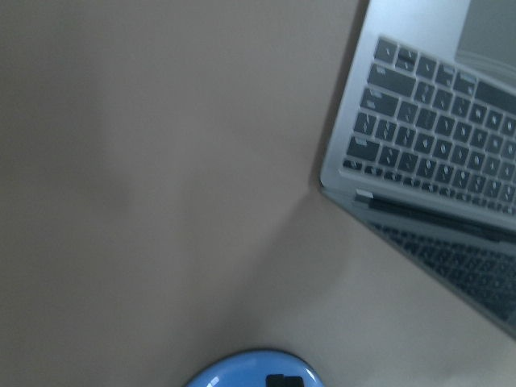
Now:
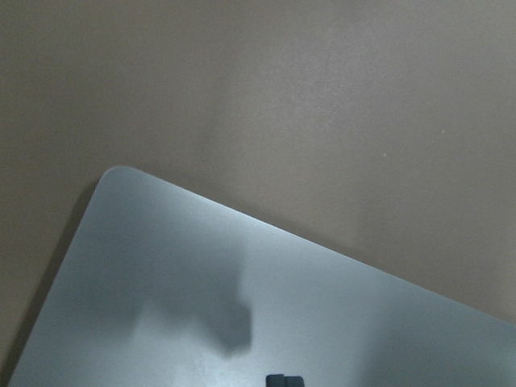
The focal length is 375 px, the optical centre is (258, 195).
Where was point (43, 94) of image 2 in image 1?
out of view
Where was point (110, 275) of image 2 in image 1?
out of view
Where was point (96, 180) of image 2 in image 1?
out of view
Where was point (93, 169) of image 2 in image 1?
out of view
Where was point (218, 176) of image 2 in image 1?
out of view
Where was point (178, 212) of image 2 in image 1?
out of view
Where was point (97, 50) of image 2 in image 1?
out of view
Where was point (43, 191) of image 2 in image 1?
out of view
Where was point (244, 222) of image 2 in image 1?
out of view
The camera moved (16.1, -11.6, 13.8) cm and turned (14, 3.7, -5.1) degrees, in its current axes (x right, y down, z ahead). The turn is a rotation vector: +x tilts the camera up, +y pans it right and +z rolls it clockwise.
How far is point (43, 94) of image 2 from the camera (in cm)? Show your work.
Same point in image 1: out of view, so can't triangulate
Estimated depth: about 16.7 cm
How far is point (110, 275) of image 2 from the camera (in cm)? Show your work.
Same point in image 1: out of view, so can't triangulate
Estimated depth: about 16.7 cm
